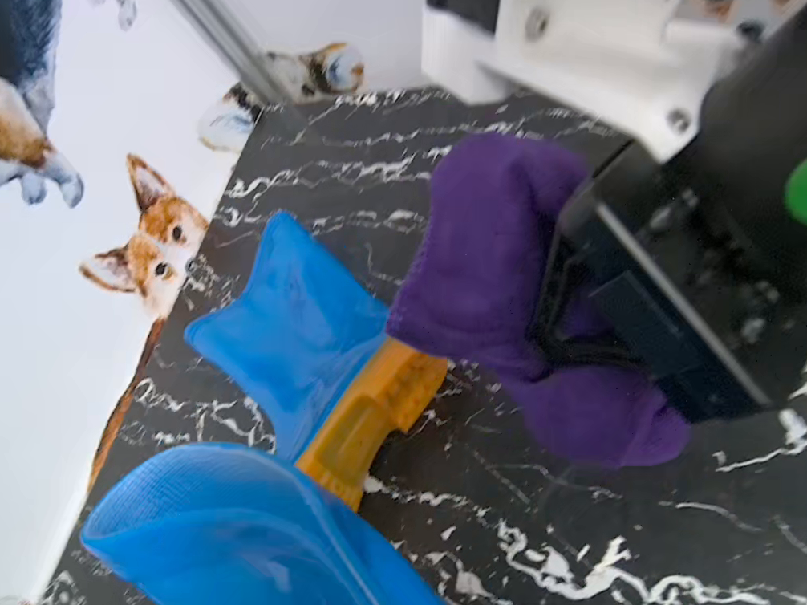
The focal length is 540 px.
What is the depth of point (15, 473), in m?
0.567
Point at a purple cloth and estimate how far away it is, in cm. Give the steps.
Location: (600, 415)
Edge pixels: (449, 153), (569, 457)
Size in the image = sqrt((569 - 449)**2 + (457 - 153)**2) = 327 px
True size ~ 12.4 cm
Distance = focal length * true size / size in the image = 540 * 12.4 / 327 = 20.5 cm
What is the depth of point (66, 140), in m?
0.564
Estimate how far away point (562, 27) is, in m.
0.166
